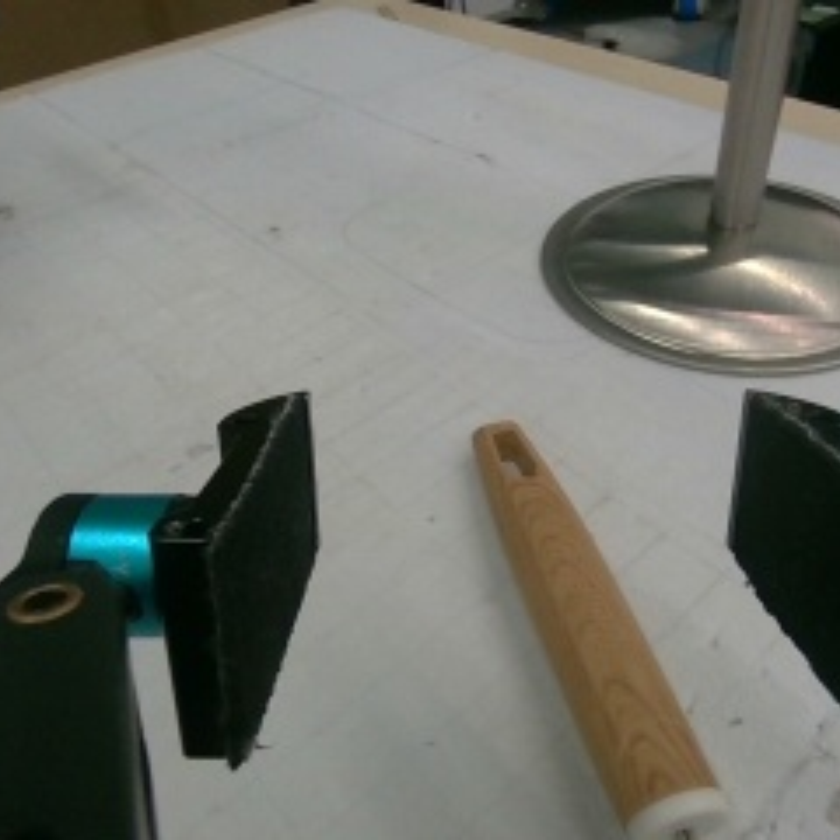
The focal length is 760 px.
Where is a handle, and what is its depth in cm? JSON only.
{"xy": [642, 743], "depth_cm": 14.9}
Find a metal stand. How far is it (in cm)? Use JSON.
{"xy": [729, 271], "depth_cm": 28.5}
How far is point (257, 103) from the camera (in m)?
0.483
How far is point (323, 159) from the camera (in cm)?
41.2
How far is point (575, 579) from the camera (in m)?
0.179
